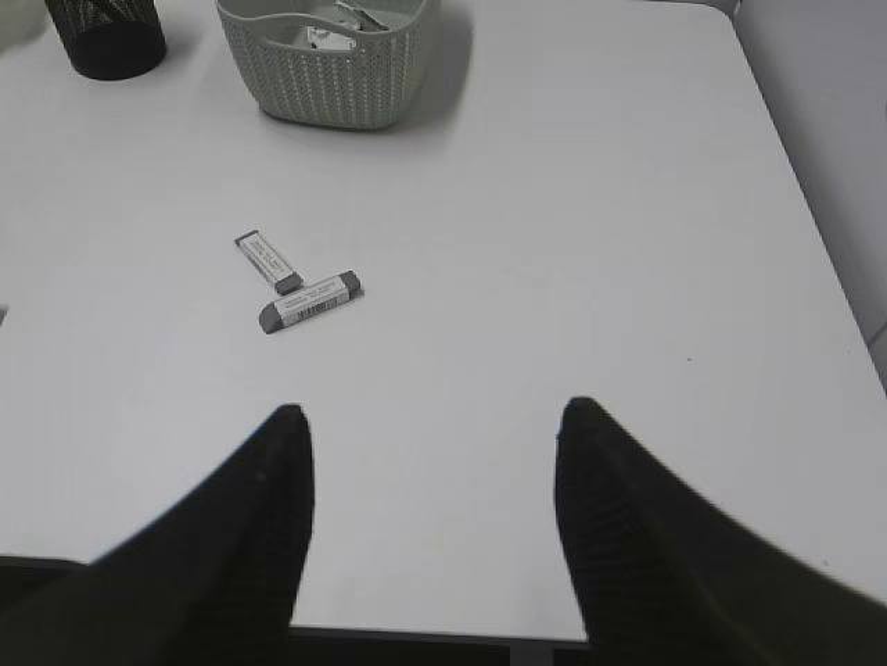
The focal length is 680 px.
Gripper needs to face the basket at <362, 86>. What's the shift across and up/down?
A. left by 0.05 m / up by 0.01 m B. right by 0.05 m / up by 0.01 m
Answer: A
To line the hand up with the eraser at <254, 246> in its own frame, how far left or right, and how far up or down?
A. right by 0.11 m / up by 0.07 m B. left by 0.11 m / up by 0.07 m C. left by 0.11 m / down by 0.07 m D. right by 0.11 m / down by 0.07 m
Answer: C
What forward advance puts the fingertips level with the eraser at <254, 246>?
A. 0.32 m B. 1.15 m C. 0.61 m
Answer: A
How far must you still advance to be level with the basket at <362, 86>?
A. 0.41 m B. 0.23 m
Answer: A
